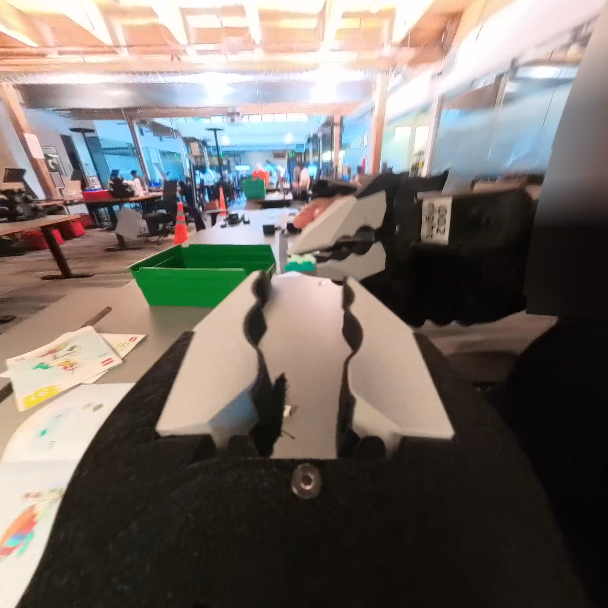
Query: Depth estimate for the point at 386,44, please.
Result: 460.6 cm
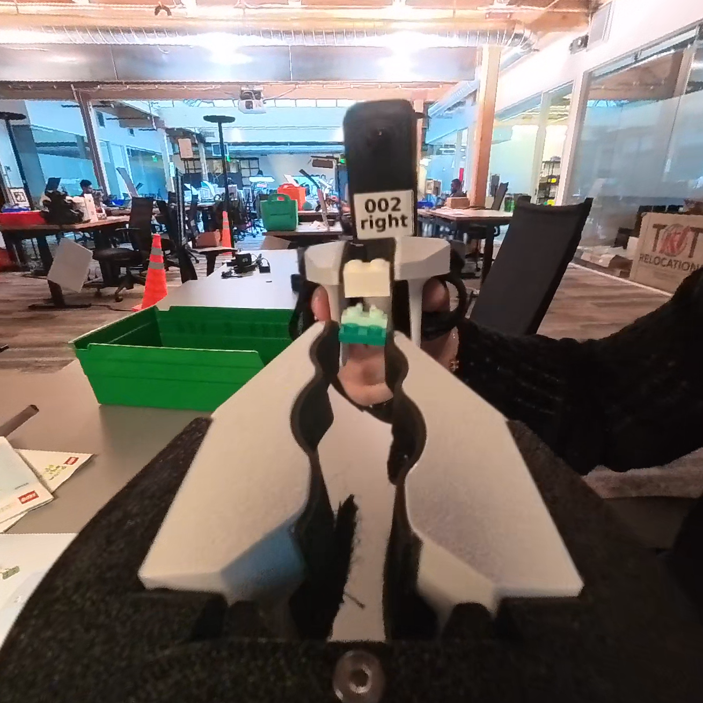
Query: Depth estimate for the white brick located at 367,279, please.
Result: 15.1 cm
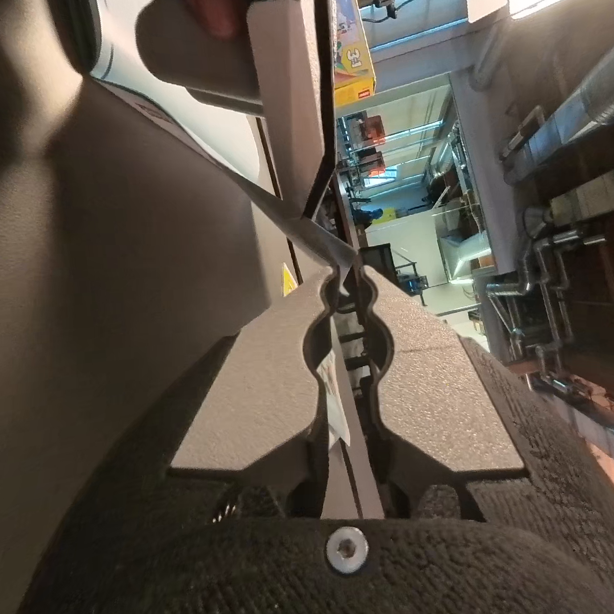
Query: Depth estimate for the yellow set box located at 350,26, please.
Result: 41.7 cm
